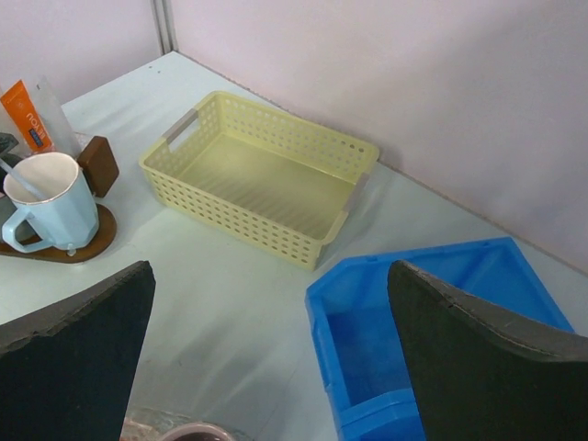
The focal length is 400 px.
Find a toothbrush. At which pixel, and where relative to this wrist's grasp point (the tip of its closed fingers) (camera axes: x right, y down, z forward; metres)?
(23, 181), offset (-0.296, -0.062, 0.276)

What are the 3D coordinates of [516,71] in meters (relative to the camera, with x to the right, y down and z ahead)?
(0.275, -0.185, 0.504)

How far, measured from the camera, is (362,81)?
648 mm

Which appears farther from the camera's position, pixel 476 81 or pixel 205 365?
pixel 476 81

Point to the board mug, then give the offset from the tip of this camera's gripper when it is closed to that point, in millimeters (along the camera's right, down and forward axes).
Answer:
[52, 207], offset (-261, -33, 275)

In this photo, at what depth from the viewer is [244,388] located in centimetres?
44.1

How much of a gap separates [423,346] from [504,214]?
1.936 feet

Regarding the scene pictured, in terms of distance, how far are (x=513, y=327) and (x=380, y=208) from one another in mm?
550

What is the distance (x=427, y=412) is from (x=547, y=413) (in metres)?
0.053

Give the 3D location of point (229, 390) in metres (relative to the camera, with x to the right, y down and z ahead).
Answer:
(-0.073, 0.190, 0.437)

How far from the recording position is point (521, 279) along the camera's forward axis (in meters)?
0.444

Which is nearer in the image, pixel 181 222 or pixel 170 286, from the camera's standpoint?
pixel 170 286

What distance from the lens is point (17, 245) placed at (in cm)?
41.6

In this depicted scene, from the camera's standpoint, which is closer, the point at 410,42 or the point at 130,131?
the point at 410,42

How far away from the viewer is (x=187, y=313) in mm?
491

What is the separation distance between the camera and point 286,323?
0.493 metres

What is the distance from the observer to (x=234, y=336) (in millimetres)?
477

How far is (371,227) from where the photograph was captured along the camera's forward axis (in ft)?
1.977

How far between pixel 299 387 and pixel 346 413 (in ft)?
0.278
